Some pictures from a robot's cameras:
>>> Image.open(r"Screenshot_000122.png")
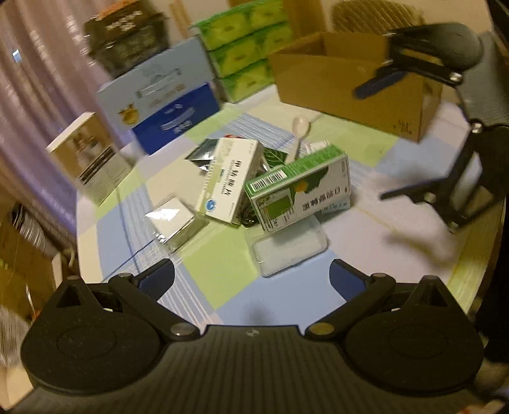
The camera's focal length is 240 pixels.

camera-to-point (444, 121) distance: 33.7 cm.
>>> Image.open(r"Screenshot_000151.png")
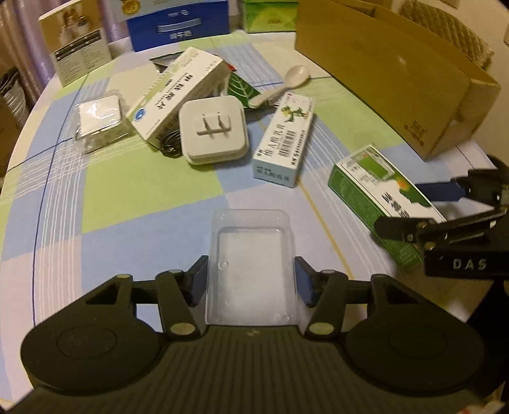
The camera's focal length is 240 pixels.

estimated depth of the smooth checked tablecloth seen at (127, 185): 22.0 cm.
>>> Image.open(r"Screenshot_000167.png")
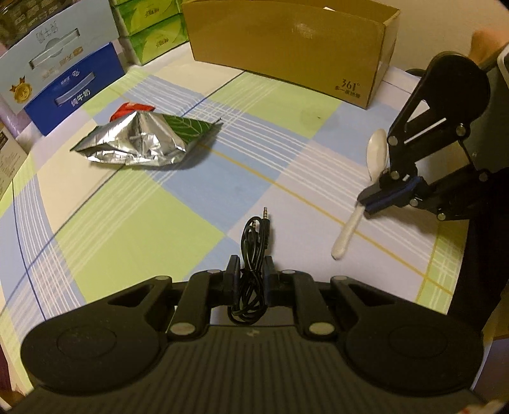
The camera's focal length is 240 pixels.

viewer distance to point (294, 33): 25.1 cm.
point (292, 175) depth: 23.8 cm.
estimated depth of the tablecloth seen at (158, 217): 22.7 cm.
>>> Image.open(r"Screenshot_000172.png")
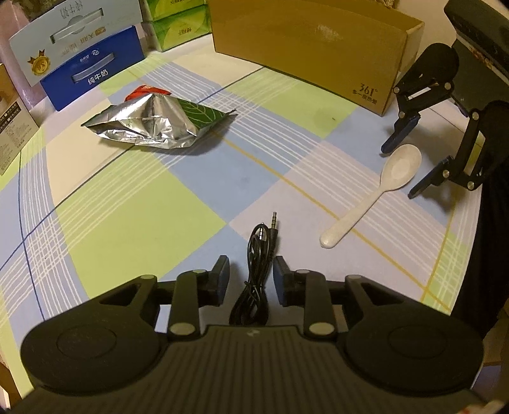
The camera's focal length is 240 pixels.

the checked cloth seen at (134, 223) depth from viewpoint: 21.2 cm.
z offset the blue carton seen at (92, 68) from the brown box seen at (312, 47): 7.4 cm.
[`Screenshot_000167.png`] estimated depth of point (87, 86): 36.1 cm.
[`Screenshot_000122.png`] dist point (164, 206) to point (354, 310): 33.1 cm.
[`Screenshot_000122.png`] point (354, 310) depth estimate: 6.8 cm.
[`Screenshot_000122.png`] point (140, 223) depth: 40.2 cm.
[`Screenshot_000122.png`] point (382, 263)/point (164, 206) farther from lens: Point (164, 206).
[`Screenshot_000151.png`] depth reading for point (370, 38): 23.3 cm.
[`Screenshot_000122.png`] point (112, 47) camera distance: 36.8 cm.
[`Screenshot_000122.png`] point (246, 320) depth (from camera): 24.0 cm.
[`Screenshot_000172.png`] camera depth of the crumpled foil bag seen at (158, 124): 24.6 cm.
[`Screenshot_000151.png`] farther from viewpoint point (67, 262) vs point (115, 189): Point (115, 189).
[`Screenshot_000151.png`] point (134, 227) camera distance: 19.4 cm.
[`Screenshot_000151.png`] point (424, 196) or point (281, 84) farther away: Point (281, 84).
